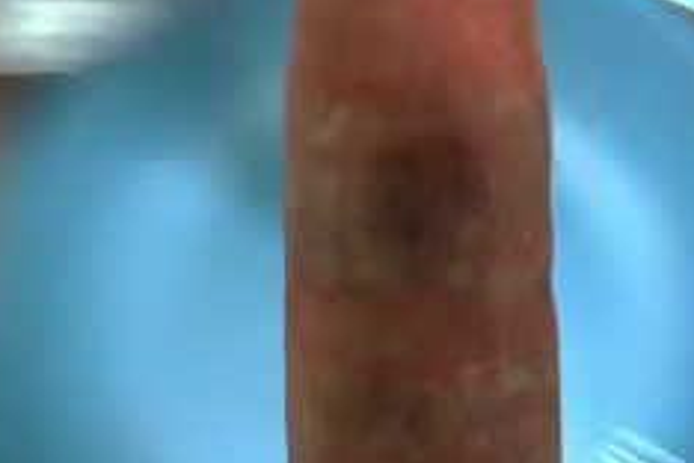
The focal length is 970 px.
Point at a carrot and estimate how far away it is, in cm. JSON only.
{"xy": [416, 206], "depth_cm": 7.3}
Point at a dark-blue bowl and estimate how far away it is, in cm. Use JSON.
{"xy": [99, 455], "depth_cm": 24.1}
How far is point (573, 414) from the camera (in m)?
0.259
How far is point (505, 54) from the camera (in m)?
0.077
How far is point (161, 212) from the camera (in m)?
0.241
